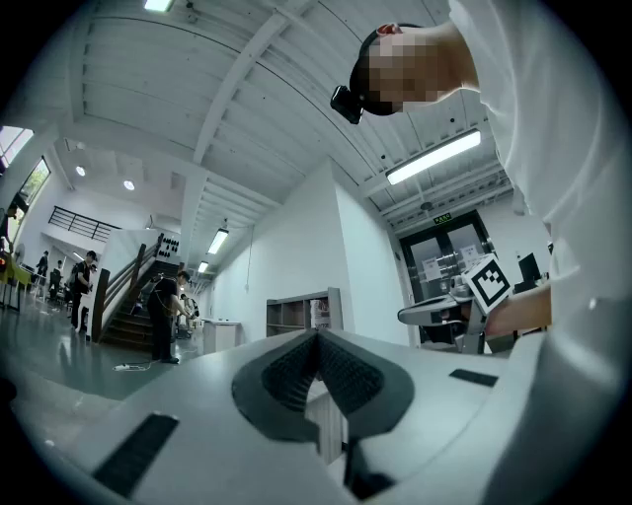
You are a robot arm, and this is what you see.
What depth does the camera see point (367, 168) at in meters? Just the number.

1.81

If I'm looking through this camera, how far away is point (321, 198) in meters? Just the number.

1.52

Tell me the distance between the camera and point (200, 308). Give it in meters. Just the number.

4.24

What is the depth value of point (394, 139) in meters? Just the number.

1.39

